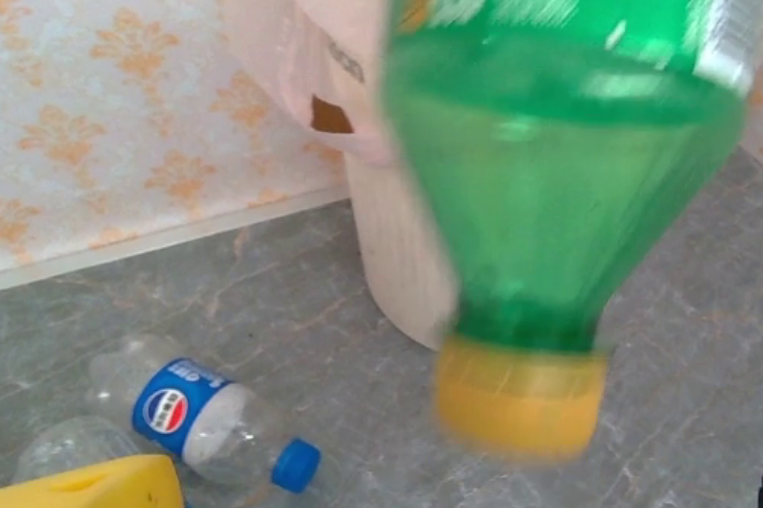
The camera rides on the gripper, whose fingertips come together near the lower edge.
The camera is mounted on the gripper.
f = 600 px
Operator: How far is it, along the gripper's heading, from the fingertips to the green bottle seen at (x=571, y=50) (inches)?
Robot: 0.8 inches
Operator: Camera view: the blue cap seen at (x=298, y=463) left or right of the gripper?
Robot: left
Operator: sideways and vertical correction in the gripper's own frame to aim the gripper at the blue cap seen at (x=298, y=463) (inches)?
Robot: left 4.0 inches; down 7.8 inches
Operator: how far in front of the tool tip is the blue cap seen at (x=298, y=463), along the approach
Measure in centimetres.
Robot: 20.4 centimetres
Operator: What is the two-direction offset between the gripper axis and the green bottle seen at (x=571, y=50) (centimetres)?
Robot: right 1.5 centimetres; up 6.2 centimetres
